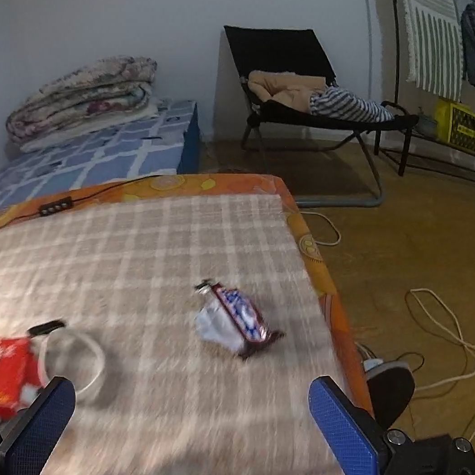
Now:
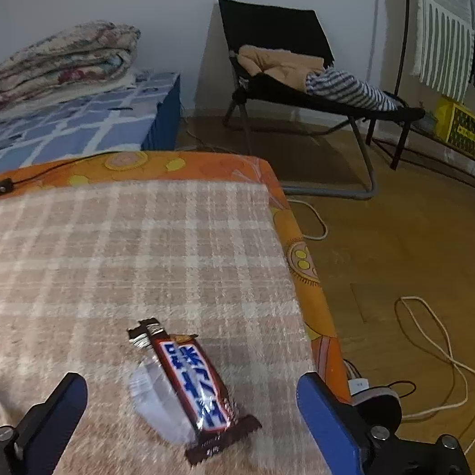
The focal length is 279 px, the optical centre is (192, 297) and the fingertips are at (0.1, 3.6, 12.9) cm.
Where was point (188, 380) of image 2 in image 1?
[237, 310]
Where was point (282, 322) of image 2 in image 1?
[296, 283]
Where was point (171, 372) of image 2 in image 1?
[226, 306]
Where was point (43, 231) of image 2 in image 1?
[112, 233]
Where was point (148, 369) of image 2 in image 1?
[207, 312]
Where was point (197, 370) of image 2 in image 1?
[242, 303]
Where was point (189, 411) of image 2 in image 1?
[239, 328]
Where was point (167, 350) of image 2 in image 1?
[222, 293]
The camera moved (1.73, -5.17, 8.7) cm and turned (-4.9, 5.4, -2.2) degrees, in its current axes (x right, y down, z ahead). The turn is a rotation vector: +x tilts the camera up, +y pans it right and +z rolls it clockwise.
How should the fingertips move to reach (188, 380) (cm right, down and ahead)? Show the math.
Match in image 1: (237, 310)
Lens distortion: small
Without the rotation = (237, 310) rotated by (4.9, -5.4, 2.2) degrees = (210, 287)
Parallax in y = 287 - 380 = -93 px
Pixels from centre = 287 - 297 = -10 px
Depth = (focal length * move down - pixels from centre * move ahead) / parallax = (279 * (-5.17) - (-10) * 8.7) / (-93) = (-1442.43 - (-87)) / (-93) = -1355.43 / (-93) = 14.6 cm
Right of the camera: about -0.2 cm
Down from the camera: about 4.5 cm
From the fingertips = (right, down, depth) - fingertips = (-0.2, 4.5, 14.6) - (0.1, 3.6, 12.9) = (-0.3, 0.9, 1.7) cm
Between the fingers? maybe
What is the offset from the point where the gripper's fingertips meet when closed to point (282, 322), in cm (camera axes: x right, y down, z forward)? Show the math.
Match in image 1: (296, 283)
Lens distortion: small
Without the rotation = (296, 283) rotated by (4.9, -5.4, 2.2) degrees = (269, 263)
Parallax in y = 263 - 322 = -59 px
Pixels from centre = 263 - 297 = -34 px
Depth = (focal length * move down - pixels from centre * move ahead) / parallax = (279 * (-5.17) - (-34) * 8.7) / (-59) = (-1442.43 - (-295.8)) / (-59) = -1146.63 / (-59) = 19.4 cm
Right of the camera: about 6.5 cm
Down from the camera: about 1.7 cm
From the fingertips = (right, down, depth) - fingertips = (6.5, 1.7, 19.4) - (0.1, 3.6, 12.9) = (6.4, -1.9, 6.5) cm
Between the fingers? no
